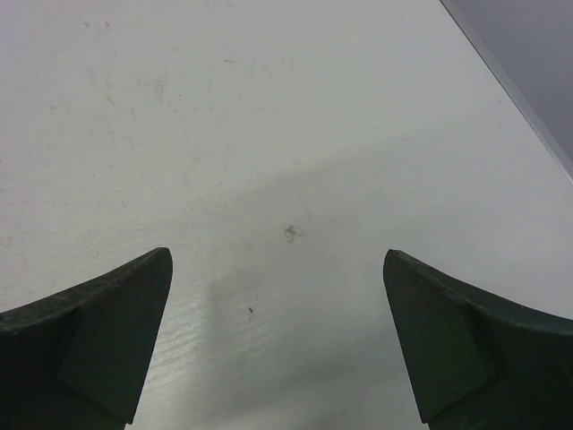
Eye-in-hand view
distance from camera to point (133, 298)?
~112 millimetres
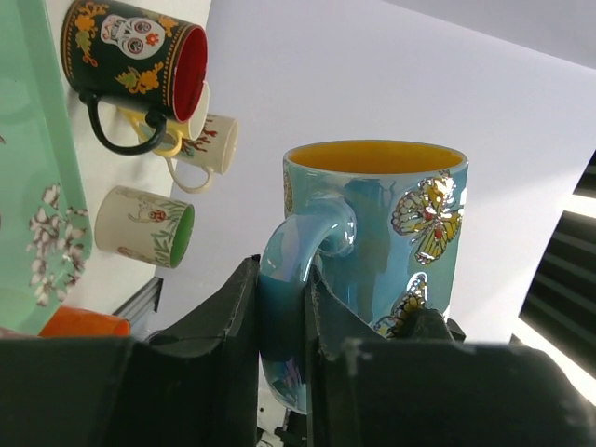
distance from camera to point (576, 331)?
~2519 millimetres
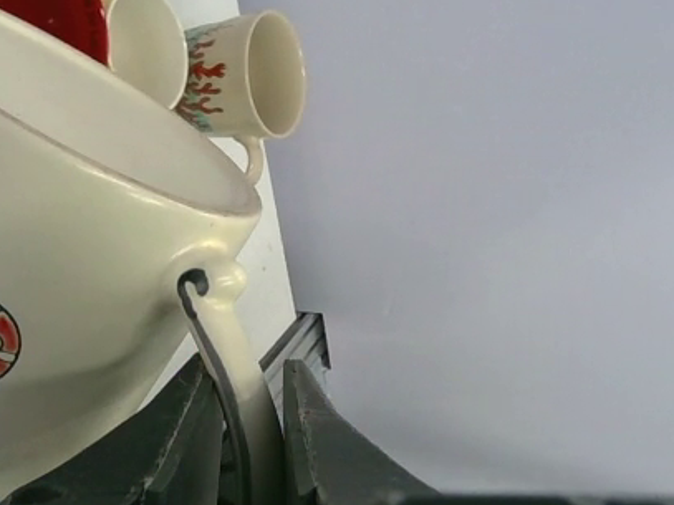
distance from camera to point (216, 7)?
~652 millimetres
